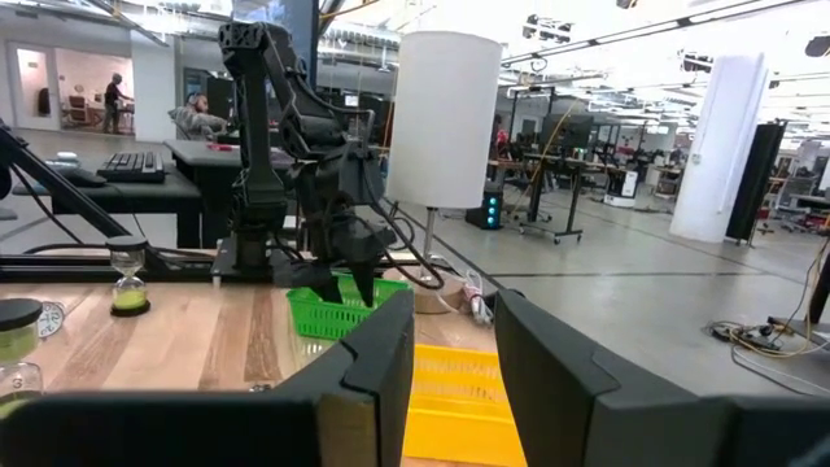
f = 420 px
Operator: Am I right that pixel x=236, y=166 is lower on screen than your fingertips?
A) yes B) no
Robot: B)
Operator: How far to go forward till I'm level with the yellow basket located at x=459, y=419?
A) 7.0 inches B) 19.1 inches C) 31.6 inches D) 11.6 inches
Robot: A)
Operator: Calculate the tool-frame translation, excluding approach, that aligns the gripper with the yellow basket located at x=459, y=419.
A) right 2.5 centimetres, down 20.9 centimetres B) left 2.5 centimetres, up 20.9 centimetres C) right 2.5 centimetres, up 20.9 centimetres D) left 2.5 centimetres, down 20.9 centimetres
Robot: A)
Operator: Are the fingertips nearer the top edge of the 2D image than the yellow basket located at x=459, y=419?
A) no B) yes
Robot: B)
